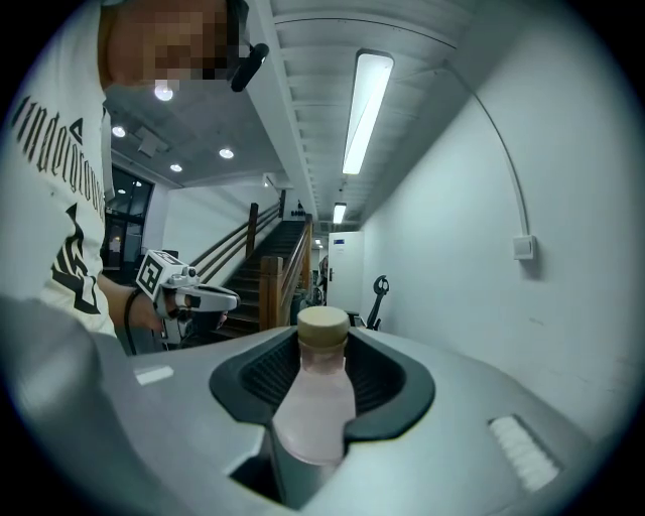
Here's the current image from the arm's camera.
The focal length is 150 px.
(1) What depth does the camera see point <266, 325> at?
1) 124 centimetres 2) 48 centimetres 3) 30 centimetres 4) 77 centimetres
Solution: 1
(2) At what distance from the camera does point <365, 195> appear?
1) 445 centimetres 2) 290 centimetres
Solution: 2
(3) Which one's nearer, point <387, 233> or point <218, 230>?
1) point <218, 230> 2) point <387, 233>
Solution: 2
